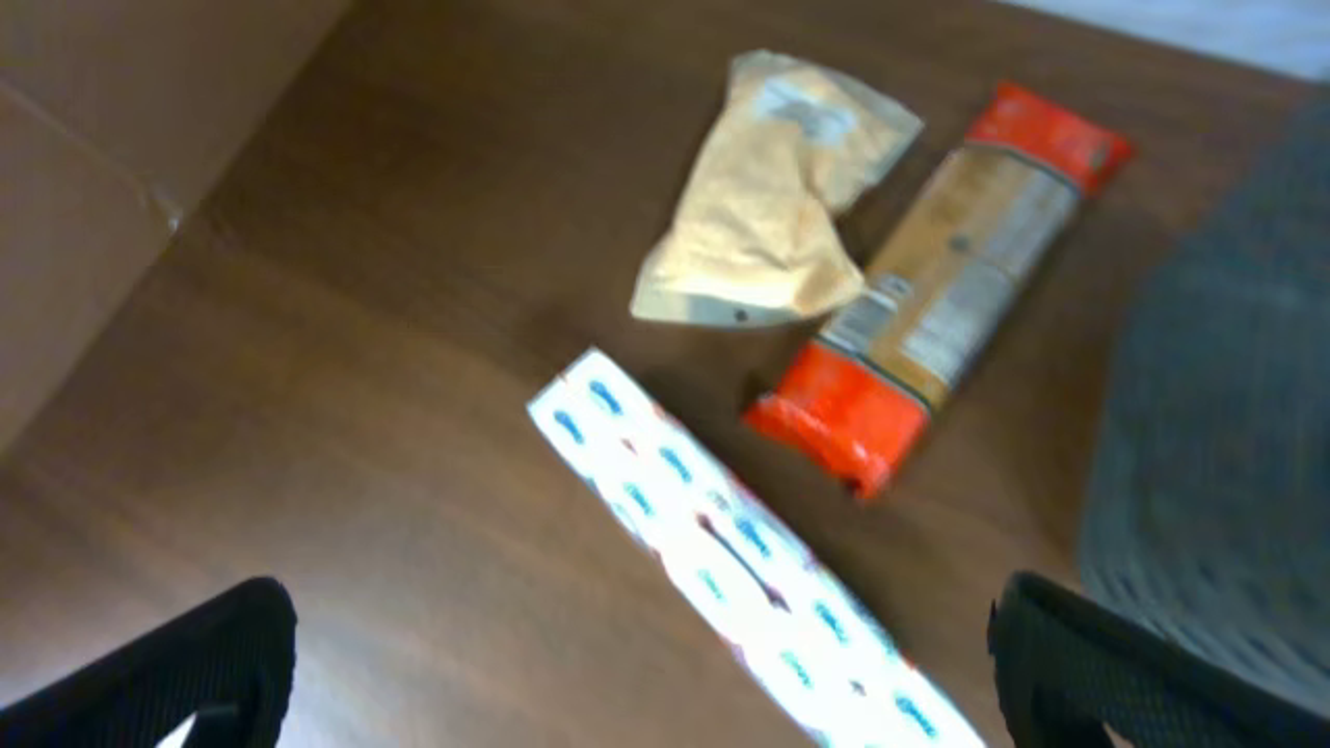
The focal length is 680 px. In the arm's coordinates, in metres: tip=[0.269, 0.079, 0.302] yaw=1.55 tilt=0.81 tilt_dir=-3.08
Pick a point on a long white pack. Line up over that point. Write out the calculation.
Long white pack: at (815, 651)
Spot straight below the gripper: (708, 620)
Gap right in the picture ~ 0.050 m
Gap up in the picture ~ -0.013 m
Picture right, in the arm's axes = (cos(yaw), sin(yaw)) = (cos(1.55), sin(1.55)) = (0.021, 1.000)
Picture up, in the arm's axes = (-sin(yaw), cos(yaw)) = (-1.000, 0.021)
Move = gap right * picture right + gap up * picture up = 0.050 * (0.021, 1.000) + (-0.013) * (-1.000, 0.021) = (0.014, 0.050) m
Target = tip + move = (0.269, 0.079) + (0.014, 0.050) = (0.283, 0.129) m
Distance to move = sqrt(0.014**2 + 0.050**2) = 0.052 m
Already lined up (within 0.02 m)? 0.052 >= 0.02, so no
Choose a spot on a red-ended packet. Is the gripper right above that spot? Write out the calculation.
Red-ended packet: at (875, 375)
Spot straight below the gripper: (708, 620)
Gap right in the picture ~ 0.099 m
Gap up in the picture ~ 0.136 m
Picture right, in the arm's axes = (cos(yaw), sin(yaw)) = (cos(1.55), sin(1.55)) = (0.021, 1.000)
Picture up, in the arm's axes = (-sin(yaw), cos(yaw)) = (-1.000, 0.021)
Move = gap right * picture right + gap up * picture up = 0.099 * (0.021, 1.000) + 0.136 * (-1.000, 0.021) = (-0.134, 0.102) m
Target = tip + move = (0.269, 0.079) + (-0.134, 0.102) = (0.135, 0.181) m
Distance to move = sqrt((-0.134)**2 + 0.102**2) = 0.168 m
Lined up (within 0.02 m)? 0.168 >= 0.02, so no
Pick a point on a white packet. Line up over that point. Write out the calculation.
White packet: at (751, 266)
Spot straight below the gripper: (708, 620)
Gap right in the picture ~ 0.030 m
Gap up in the picture ~ 0.214 m
Picture right, in the arm's axes = (cos(yaw), sin(yaw)) = (cos(1.55), sin(1.55)) = (0.021, 1.000)
Picture up, in the arm's axes = (-sin(yaw), cos(yaw)) = (-1.000, 0.021)
Move = gap right * picture right + gap up * picture up = 0.030 * (0.021, 1.000) + 0.214 * (-1.000, 0.021) = (-0.213, 0.034) m
Target = tip + move = (0.269, 0.079) + (-0.213, 0.034) = (0.056, 0.113) m
Distance to move = sqrt((-0.213)**2 + 0.034**2) = 0.216 m
Already lined up (within 0.02 m)? 0.216 >= 0.02, so no
